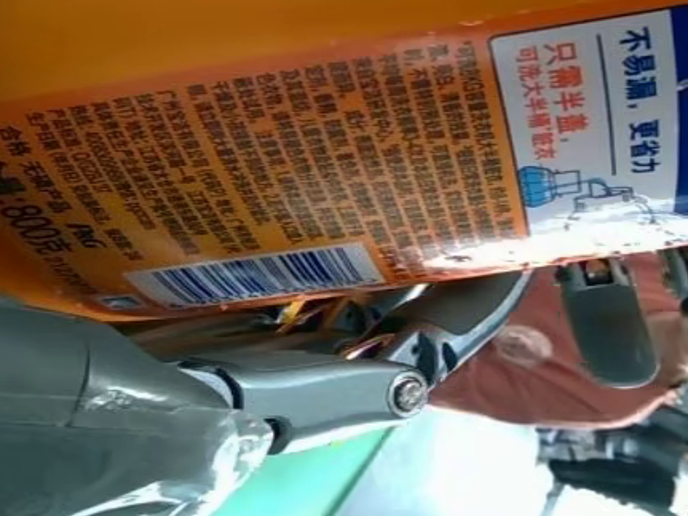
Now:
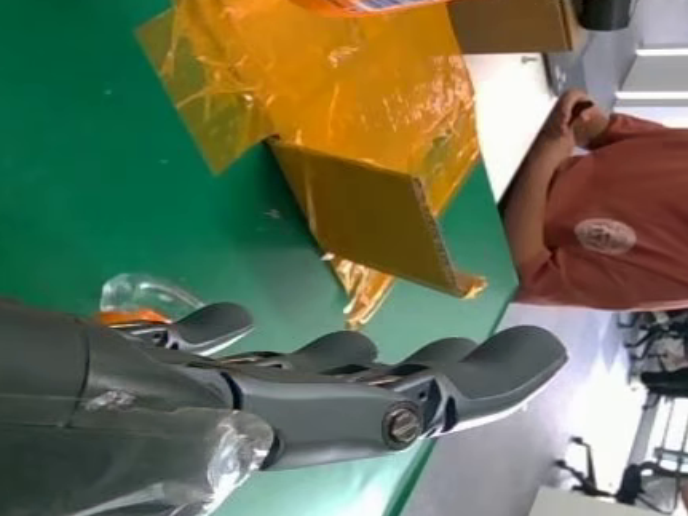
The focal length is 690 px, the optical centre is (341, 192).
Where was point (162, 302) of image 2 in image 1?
out of view
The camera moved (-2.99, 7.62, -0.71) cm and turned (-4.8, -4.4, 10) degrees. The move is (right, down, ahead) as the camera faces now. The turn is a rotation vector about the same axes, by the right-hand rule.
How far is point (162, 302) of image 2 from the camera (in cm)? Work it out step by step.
Match in image 1: out of view, so can't triangulate
Depth ~ 41.2 cm
